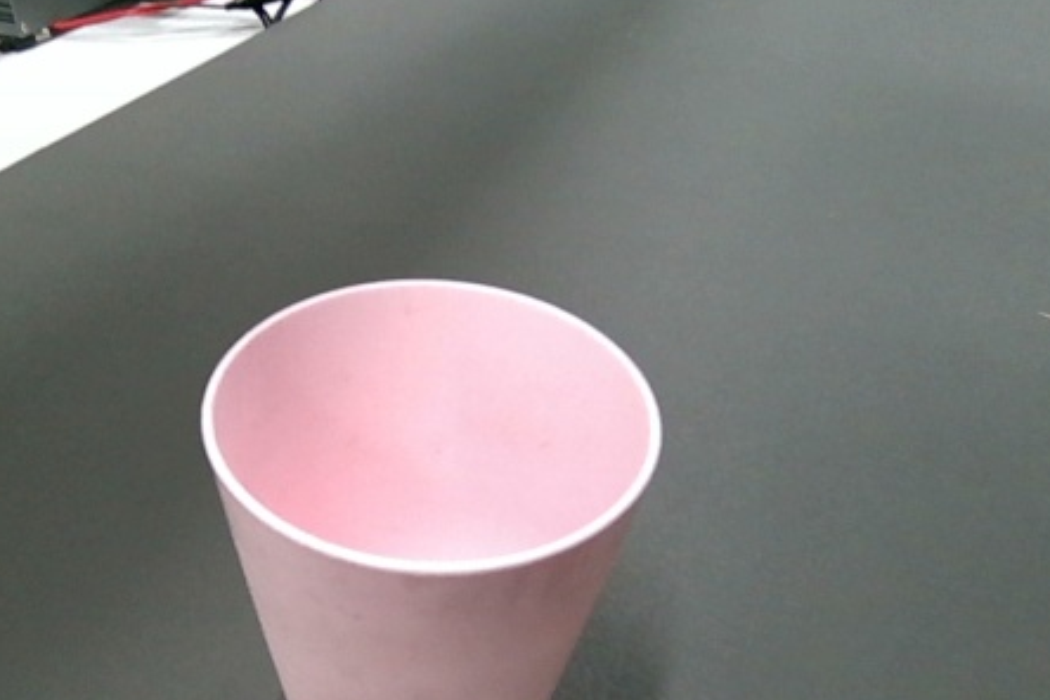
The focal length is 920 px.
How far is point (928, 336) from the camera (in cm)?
32.5
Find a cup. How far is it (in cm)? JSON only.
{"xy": [429, 533], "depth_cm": 21.0}
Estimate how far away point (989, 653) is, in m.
0.218
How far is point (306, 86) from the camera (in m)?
0.499
